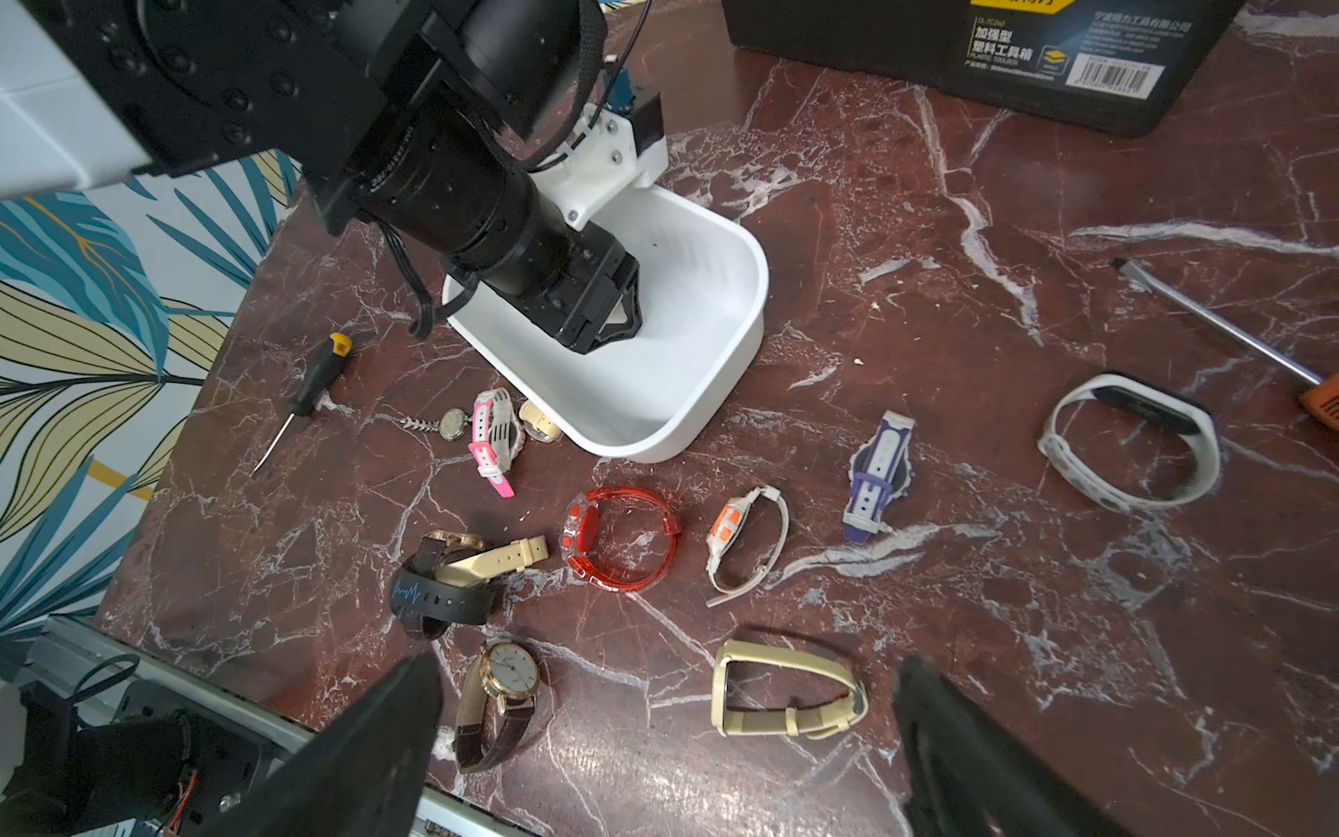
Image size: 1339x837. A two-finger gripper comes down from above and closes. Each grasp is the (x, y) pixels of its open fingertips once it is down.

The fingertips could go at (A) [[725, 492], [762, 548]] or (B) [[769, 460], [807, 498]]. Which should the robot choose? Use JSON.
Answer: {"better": "A", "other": "slips"}

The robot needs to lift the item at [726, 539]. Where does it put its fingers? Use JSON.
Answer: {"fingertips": [[719, 497], [760, 550]]}

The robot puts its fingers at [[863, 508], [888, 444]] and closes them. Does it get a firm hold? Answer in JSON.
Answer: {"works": false, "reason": "too_narrow"}

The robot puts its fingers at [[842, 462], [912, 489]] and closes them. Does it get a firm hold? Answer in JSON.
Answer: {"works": true}

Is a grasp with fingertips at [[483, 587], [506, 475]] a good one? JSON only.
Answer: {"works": false, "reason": "finger_hits_object"}

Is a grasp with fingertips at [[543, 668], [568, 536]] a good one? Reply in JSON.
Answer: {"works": false, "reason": "misses"}

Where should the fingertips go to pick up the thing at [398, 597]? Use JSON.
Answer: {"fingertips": [[462, 639], [482, 520]]}

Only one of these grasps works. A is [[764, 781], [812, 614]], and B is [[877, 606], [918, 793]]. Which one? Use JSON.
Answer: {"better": "A", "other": "misses"}

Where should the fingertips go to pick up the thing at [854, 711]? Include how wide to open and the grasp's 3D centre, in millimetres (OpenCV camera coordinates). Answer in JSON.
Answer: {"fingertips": [[788, 755], [791, 625]], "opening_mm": 60, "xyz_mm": [73, 141, 258]}

